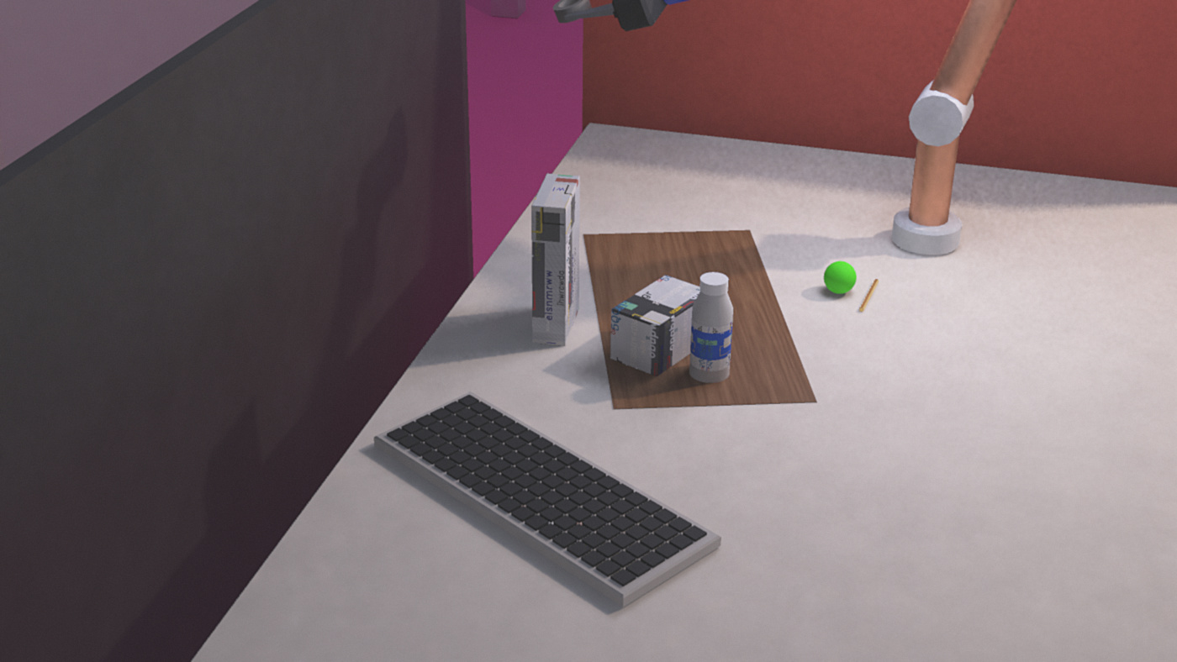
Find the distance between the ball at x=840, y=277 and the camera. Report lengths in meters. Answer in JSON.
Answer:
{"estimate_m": 1.89}
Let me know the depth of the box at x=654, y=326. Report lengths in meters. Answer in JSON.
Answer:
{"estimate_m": 1.71}
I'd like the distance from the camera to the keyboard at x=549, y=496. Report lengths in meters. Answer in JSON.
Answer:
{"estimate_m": 1.51}
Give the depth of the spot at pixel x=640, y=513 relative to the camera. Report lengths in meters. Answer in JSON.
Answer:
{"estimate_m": 1.48}
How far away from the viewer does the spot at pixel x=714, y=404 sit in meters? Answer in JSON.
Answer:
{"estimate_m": 1.69}
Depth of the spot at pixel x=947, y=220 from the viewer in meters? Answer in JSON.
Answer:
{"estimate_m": 2.01}
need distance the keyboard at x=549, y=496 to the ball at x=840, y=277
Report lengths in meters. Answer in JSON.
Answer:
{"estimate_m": 0.56}
